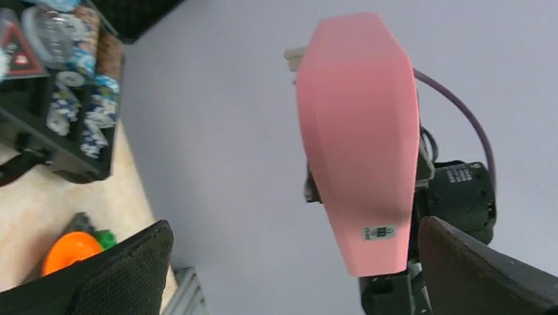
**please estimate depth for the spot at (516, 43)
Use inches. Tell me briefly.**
The depth of the spot at (516, 43) is 23.8 inches.

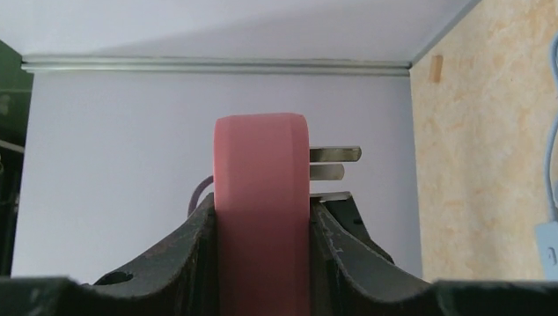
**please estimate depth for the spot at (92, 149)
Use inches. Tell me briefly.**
The depth of the spot at (92, 149) is 35.9 inches.

